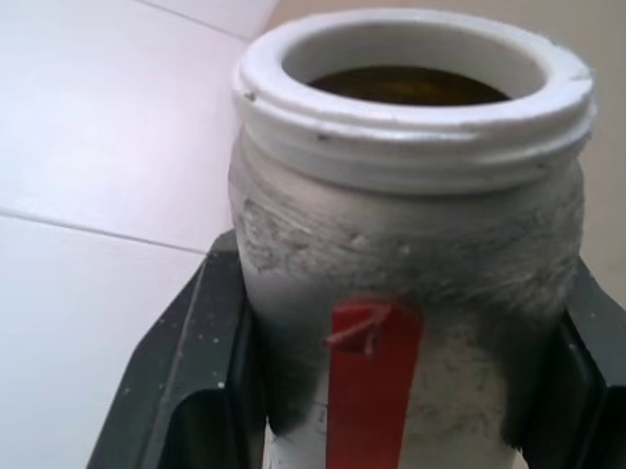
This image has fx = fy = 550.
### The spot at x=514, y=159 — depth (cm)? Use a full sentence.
From the lens, the spot at x=514, y=159 is about 5.2 centimetres away.

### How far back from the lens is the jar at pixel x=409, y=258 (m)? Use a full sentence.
In camera coordinates, the jar at pixel x=409, y=258 has a depth of 0.056 metres.

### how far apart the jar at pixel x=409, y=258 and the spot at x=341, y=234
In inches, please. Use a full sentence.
The estimated distance from the spot at x=341, y=234 to the jar at pixel x=409, y=258 is 0.3 inches.

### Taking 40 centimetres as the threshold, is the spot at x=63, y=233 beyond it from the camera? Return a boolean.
True

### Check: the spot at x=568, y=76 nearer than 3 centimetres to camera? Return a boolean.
False

